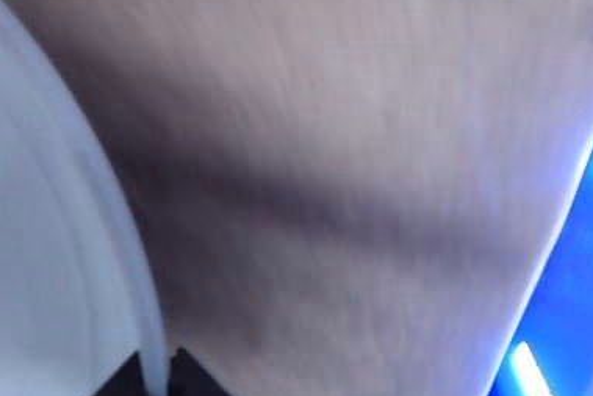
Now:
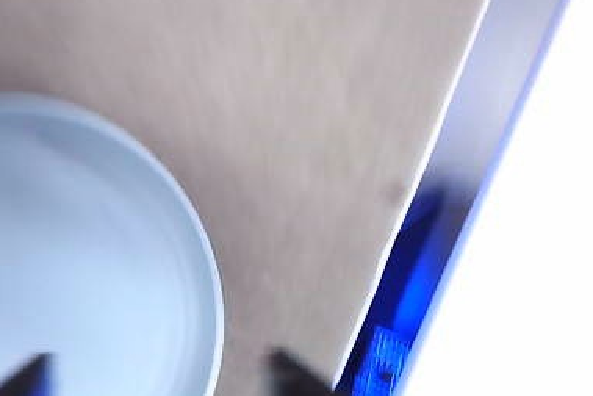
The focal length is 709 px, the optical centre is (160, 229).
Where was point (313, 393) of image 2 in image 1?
on the gripper
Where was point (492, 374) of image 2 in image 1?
out of view
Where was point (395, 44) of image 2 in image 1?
out of view
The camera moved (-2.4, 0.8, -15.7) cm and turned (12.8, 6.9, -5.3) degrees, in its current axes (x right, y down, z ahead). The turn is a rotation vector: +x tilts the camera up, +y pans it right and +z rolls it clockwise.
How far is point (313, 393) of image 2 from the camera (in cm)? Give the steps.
In image 1: it moves with the camera, so can't triangulate
Estimated depth ≈ 10.8 cm
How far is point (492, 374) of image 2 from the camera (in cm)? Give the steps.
In image 1: out of view, so can't triangulate
Estimated depth ≈ 32.0 cm
